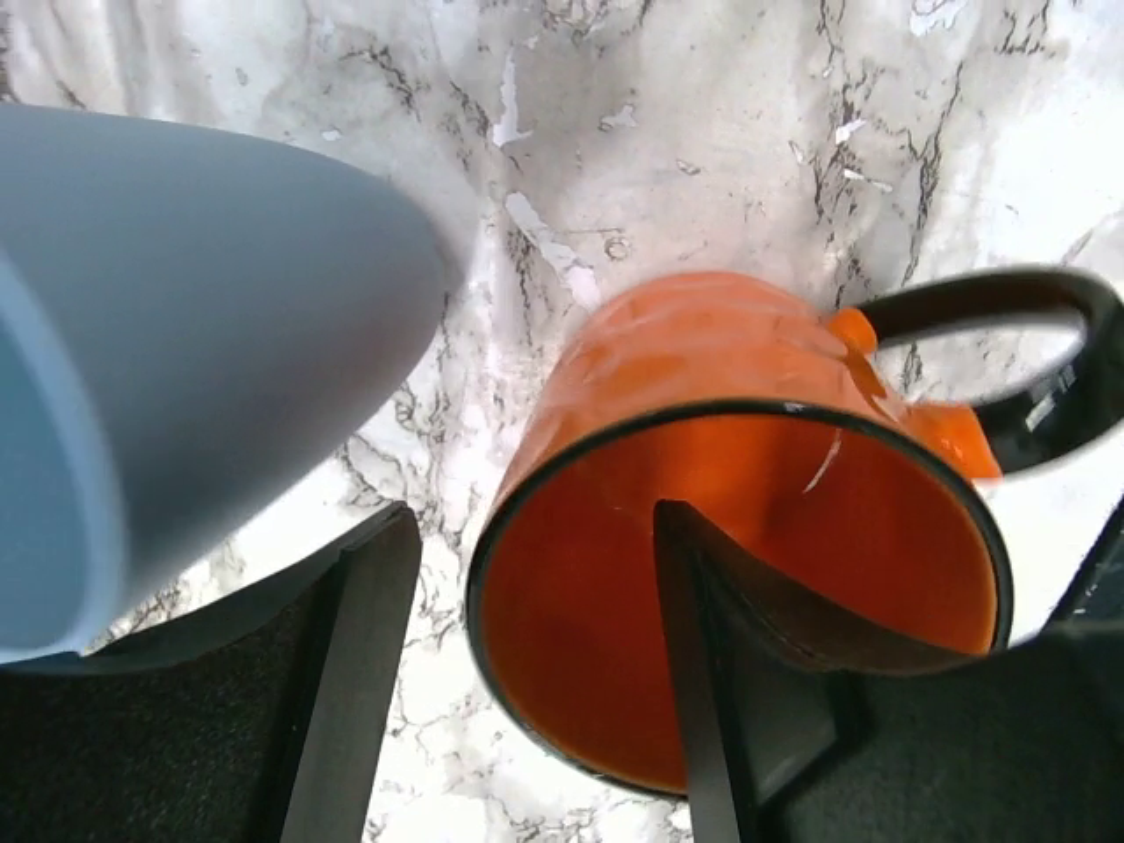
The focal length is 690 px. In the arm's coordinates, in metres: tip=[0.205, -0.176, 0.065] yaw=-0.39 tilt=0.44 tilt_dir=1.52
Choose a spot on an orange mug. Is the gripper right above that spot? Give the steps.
Orange mug: at (703, 403)
Where the gripper would land: (569, 413)
Error right in the image ≈ 0.032 m
Error up in the image ≈ 0.044 m
Image right, in the arm's axes = (cos(yaw), sin(yaw)) = (cos(-0.39), sin(-0.39)) = (0.925, -0.380)
Image up, in the arm's axes = (-sin(yaw), cos(yaw)) = (0.380, 0.925)
Move = error right × image right + error up × image up = 0.032 × (0.925, -0.380) + 0.044 × (0.380, 0.925) = (0.046, 0.029) m
Goal = tip + move = (0.205, -0.176) + (0.046, 0.029) = (0.251, -0.147) m
Distance to move = √(0.046² + 0.029²) = 0.054 m
Lined up (within 0.02 m)? 0.054 ≥ 0.02, so no
